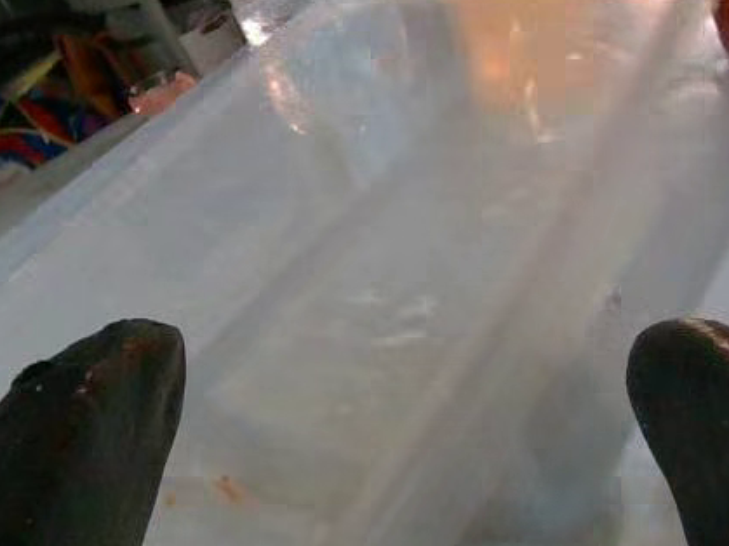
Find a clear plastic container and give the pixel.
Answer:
(336,346)

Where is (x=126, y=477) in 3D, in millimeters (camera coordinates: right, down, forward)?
(-27, 23, 79)

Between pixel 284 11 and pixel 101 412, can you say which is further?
pixel 284 11

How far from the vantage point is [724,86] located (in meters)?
0.219

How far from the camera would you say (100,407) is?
0.239 feet

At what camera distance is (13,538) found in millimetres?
58

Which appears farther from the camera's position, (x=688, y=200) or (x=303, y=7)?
(x=303, y=7)

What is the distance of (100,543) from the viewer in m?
0.071

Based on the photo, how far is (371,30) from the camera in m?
0.284

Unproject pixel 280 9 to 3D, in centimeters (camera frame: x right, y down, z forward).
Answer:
(-3.3, -10.4, 28.1)

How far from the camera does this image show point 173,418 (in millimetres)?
99

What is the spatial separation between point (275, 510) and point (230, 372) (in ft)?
0.178

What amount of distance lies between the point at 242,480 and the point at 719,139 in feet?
0.520

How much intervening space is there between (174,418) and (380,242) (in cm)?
11.9

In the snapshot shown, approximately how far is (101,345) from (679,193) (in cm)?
15.6

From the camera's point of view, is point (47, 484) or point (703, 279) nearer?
point (47, 484)

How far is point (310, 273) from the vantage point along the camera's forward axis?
20.8 centimetres

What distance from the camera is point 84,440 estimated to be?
6.9cm
